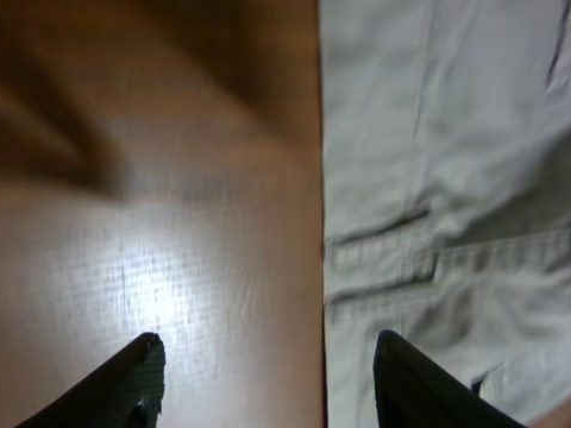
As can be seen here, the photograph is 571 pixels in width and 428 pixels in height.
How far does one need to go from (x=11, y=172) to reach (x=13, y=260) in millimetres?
28

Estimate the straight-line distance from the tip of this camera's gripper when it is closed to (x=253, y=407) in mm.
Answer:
106

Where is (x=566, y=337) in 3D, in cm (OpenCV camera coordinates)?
(21.6, 9.5, 30.8)

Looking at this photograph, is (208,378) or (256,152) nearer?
(256,152)

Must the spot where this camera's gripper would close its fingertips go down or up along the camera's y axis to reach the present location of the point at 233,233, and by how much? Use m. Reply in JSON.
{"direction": "up", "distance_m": 0.027}

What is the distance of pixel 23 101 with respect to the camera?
0.311 feet

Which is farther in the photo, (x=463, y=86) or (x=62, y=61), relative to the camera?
(x=463, y=86)

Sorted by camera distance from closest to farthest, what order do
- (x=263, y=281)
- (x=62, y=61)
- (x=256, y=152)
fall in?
(x=62, y=61), (x=256, y=152), (x=263, y=281)

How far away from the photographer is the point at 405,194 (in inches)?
6.66

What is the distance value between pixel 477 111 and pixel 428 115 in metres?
0.027

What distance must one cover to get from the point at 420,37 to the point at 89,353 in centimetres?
16.4

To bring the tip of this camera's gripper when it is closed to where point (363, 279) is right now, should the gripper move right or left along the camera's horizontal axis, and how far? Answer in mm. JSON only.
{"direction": "right", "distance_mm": 43}

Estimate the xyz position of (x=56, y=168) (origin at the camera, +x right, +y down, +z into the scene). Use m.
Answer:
(-0.065, -0.013, 0.104)

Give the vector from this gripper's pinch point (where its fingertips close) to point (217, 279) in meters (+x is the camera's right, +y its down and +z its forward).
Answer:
(-0.019, -0.009, 0.049)

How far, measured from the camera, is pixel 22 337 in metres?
0.119

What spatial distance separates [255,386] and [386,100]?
0.136m

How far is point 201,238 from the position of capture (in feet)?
0.440

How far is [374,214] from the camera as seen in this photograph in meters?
0.166

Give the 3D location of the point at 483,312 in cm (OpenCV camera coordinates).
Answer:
(11.9, 5.9, 23.8)

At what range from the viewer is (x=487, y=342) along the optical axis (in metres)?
0.257

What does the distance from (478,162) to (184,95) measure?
13.7 centimetres

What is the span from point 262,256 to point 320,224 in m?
0.027

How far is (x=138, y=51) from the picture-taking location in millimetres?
102

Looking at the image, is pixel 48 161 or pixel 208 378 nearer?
pixel 48 161

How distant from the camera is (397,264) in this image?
0.611ft

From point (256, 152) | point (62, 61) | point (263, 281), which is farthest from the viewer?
point (263, 281)

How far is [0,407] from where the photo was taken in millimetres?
125
